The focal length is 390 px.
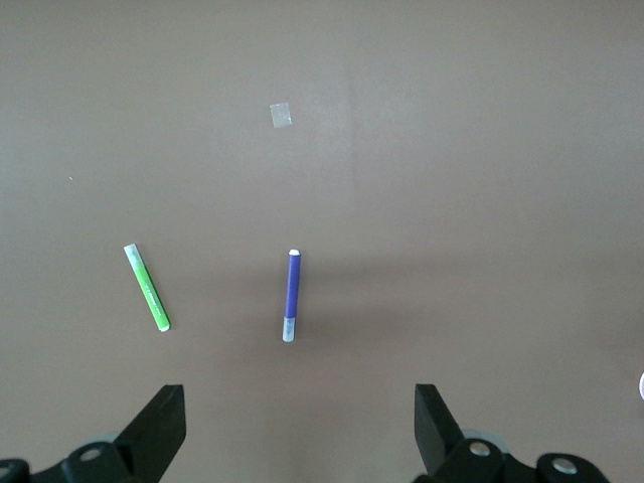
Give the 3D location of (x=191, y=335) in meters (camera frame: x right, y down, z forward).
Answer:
(-0.195, 0.131, 0.569)

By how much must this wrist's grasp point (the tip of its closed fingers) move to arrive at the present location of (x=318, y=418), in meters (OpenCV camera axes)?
(0.000, 0.198, 0.424)

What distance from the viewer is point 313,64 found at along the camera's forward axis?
0.505 metres

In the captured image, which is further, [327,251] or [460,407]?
[460,407]

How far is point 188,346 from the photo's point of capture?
22.54 inches

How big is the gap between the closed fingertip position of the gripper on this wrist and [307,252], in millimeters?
387

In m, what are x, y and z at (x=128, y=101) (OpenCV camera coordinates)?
(-0.263, -0.193, 0.517)

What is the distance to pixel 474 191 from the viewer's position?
53.0 cm

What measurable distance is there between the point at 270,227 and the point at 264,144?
11.3 cm

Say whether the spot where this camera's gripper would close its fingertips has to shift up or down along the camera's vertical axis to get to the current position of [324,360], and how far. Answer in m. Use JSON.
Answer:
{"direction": "down", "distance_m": 0.107}

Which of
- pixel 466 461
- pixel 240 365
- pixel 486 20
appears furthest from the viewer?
pixel 240 365

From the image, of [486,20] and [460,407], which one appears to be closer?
[486,20]

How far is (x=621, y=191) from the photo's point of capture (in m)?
0.526

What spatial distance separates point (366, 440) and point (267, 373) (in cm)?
18.5

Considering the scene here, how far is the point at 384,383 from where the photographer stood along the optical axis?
0.578m

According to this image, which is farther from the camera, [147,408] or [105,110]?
[105,110]

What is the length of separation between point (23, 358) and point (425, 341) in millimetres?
598

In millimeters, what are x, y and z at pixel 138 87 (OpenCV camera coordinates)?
(-248, -211, 513)

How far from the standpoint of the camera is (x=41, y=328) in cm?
57.1

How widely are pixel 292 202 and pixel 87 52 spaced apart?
0.332m

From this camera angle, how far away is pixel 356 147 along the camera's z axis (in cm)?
52.2

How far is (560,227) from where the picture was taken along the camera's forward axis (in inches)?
21.08

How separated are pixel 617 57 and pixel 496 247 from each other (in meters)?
0.283

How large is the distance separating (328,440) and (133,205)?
449mm

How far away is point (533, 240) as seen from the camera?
53.9 centimetres

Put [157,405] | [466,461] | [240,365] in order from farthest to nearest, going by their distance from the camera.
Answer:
[240,365]
[157,405]
[466,461]

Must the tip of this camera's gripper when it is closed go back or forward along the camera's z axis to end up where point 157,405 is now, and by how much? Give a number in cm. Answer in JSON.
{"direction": "back", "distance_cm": 3.3}
